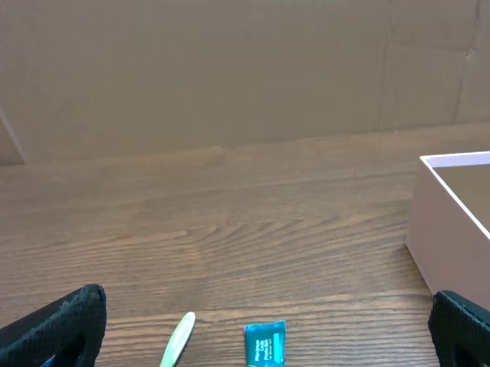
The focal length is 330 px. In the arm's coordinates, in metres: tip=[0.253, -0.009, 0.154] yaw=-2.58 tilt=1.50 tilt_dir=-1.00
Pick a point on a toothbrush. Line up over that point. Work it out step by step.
Toothbrush: pixel (179, 342)
Spot straight below the gripper: below the image
Error right in the image ≈ -0.083 m
Error up in the image ≈ 0.099 m
Image right, in the arm's axes = (cos(yaw), sin(yaw)) = (cos(-2.58), sin(-2.58)) = (-0.846, -0.533)
Image up, in the arm's axes = (-sin(yaw), cos(yaw)) = (0.533, -0.846)
Move = error right × image right + error up × image up = -0.083 × (-0.846, -0.533) + 0.099 × (0.533, -0.846) = (0.123, -0.040) m
Goal = tip + move = (0.253, -0.009) + (0.123, -0.040) = (0.376, -0.049) m
Length of the move = √(0.123² + (-0.040)²) = 0.129 m
Lined up already (within 0.02 m)? 0.129 ≥ 0.02, so no
